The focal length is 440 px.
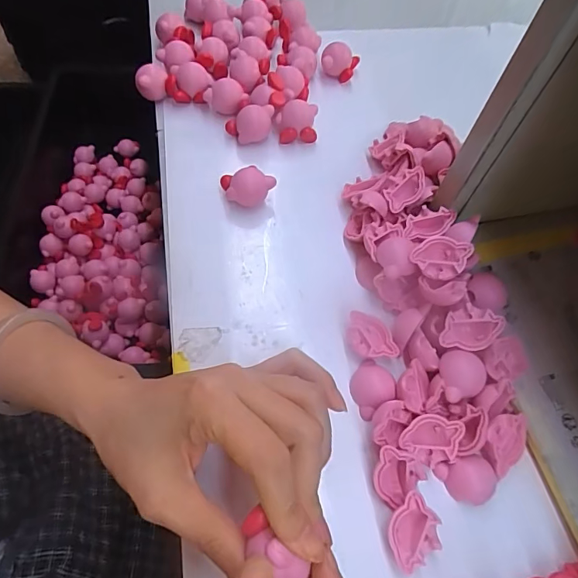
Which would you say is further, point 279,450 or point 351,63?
point 351,63

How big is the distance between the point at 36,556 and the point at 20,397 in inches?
5.06

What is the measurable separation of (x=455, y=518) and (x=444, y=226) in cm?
18.1

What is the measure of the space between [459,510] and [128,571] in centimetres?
23.7

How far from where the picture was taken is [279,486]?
0.175m

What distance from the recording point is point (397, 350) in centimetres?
28.4

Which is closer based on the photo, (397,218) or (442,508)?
(442,508)

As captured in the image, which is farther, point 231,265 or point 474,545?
point 231,265

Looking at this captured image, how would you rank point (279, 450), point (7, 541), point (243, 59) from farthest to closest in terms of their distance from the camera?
point (243, 59)
point (7, 541)
point (279, 450)

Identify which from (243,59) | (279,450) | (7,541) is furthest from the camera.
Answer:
(243,59)

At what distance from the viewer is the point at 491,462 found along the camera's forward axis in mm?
255

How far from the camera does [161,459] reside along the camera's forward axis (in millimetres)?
201

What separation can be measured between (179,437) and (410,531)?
0.441 ft

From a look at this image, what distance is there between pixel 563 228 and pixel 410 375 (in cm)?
17.8

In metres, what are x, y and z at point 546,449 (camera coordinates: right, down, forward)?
(0.149, 0.093, 0.259)

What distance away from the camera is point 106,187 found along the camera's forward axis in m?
0.649

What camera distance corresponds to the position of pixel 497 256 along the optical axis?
1.042 feet

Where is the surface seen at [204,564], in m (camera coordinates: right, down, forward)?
(-0.044, 0.143, 0.228)

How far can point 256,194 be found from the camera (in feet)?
1.082

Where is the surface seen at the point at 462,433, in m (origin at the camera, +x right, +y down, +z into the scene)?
(0.101, 0.084, 0.258)

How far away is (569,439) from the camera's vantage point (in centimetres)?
26.1

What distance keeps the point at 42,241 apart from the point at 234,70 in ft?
1.137

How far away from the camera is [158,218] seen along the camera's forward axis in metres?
0.619
